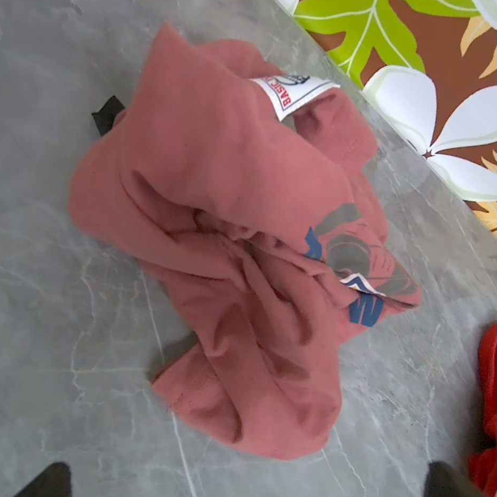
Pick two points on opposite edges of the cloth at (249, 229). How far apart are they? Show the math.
Physical span ≈ 18.0 cm
Edge pixels: (154, 390), (335, 88)
Apparent span = sqrt((335 - 154)^2 + (390 - 88)^2) = 352 px
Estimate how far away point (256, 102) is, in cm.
15.4
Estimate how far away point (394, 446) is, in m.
0.28
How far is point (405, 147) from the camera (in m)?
0.40
